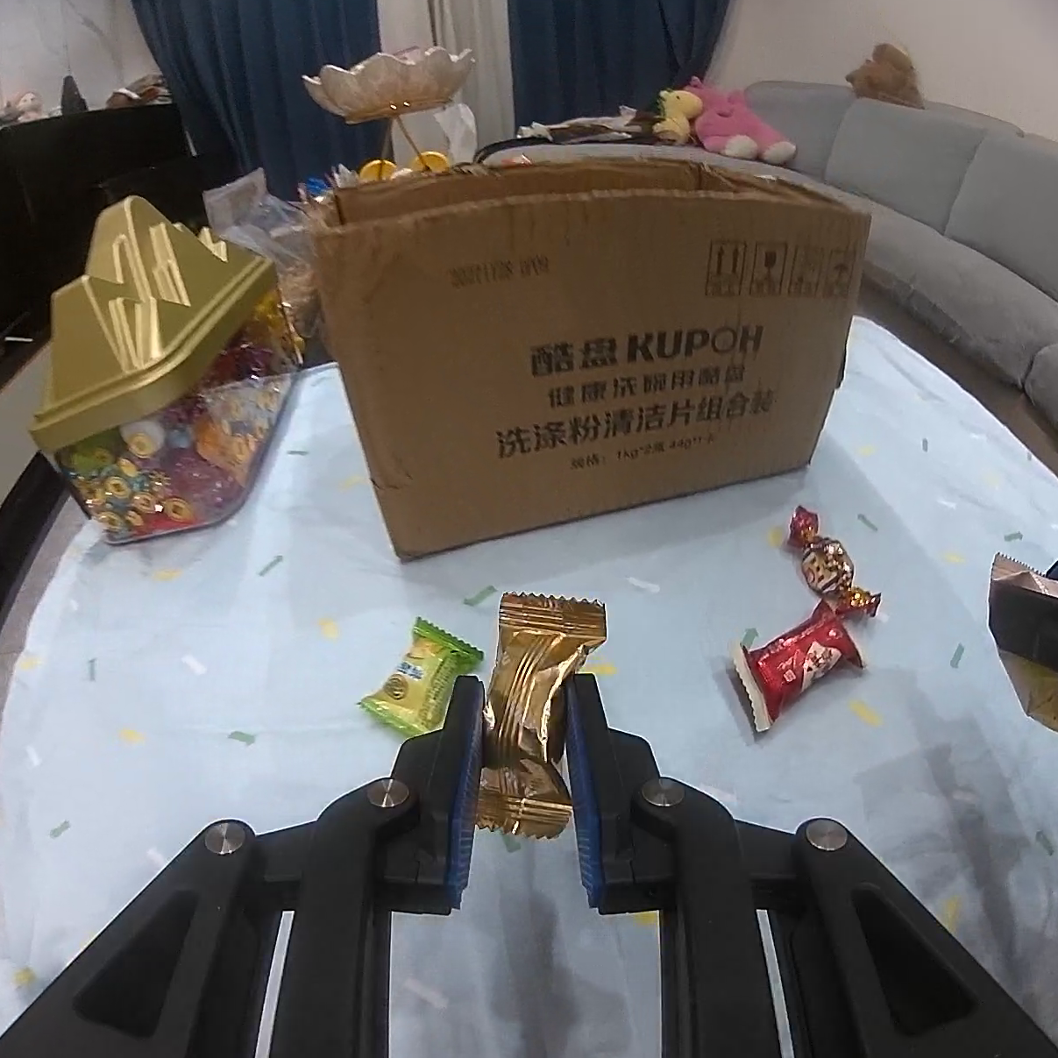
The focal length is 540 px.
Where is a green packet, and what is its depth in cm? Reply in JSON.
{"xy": [415, 696], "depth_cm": 18.8}
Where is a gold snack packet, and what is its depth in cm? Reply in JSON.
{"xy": [546, 633], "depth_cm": 12.6}
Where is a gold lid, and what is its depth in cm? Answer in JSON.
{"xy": [161, 296], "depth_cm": 23.0}
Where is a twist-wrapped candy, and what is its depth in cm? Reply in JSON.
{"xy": [828, 570], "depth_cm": 21.0}
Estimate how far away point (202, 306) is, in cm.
25.3
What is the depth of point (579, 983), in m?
0.124
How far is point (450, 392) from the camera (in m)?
0.188
